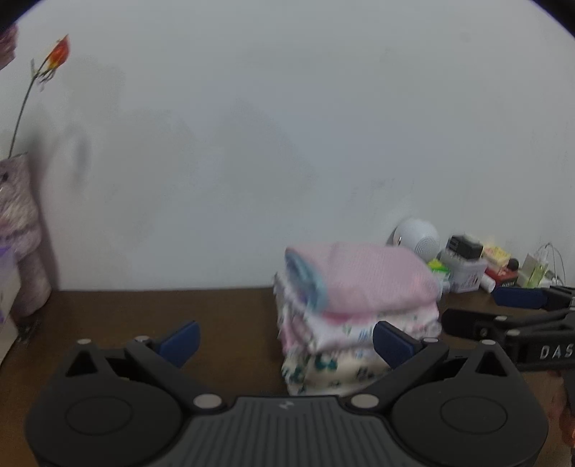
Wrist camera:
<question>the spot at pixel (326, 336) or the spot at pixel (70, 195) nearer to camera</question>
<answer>spot at pixel (326, 336)</answer>
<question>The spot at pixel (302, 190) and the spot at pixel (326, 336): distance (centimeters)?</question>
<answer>24.3</answer>
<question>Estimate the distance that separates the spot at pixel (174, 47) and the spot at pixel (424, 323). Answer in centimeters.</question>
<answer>43.5</answer>
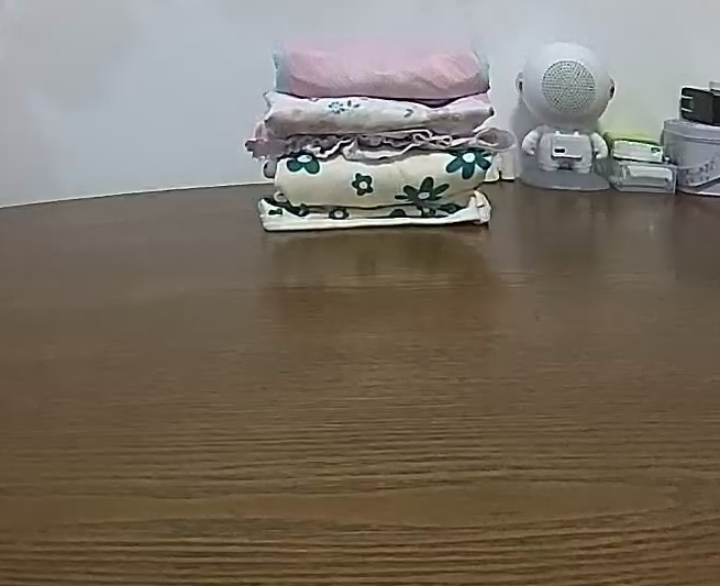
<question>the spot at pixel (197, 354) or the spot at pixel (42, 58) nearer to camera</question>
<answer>spot at pixel (197, 354)</answer>
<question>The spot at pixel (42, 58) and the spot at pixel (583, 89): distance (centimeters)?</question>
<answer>51.0</answer>
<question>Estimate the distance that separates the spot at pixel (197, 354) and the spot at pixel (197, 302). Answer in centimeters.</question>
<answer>7.5</answer>
